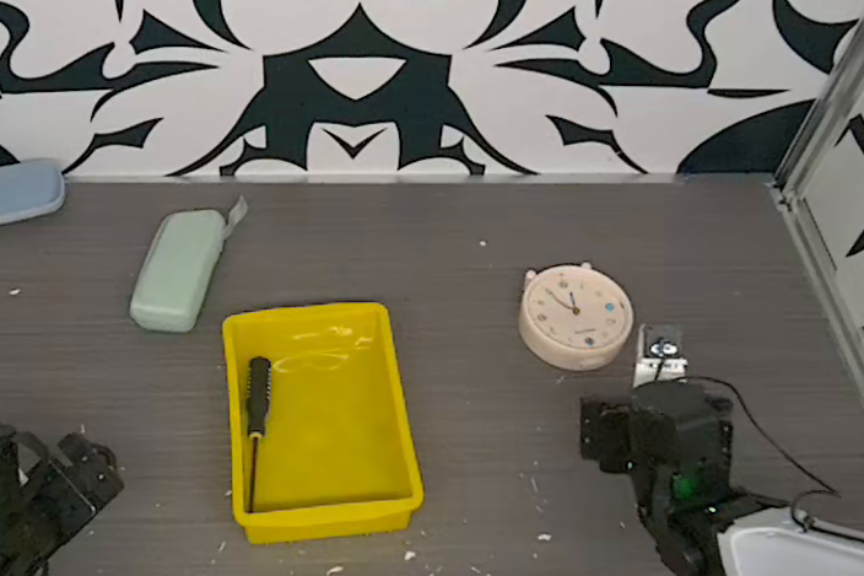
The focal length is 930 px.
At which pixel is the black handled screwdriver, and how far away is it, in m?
(260, 366), 1.026 m
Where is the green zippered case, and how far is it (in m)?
(174, 281), 1.085 m
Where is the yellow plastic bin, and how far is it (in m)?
(319, 421), 1.016 m
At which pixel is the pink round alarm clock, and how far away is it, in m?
(572, 315), 1.070 m
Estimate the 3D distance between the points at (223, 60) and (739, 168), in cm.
70.7
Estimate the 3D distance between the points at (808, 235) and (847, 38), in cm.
26.4
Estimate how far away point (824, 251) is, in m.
1.225
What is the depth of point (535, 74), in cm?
116.3
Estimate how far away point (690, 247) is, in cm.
119.9
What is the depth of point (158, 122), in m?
1.220
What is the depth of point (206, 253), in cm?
111.7
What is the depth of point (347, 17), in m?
1.101
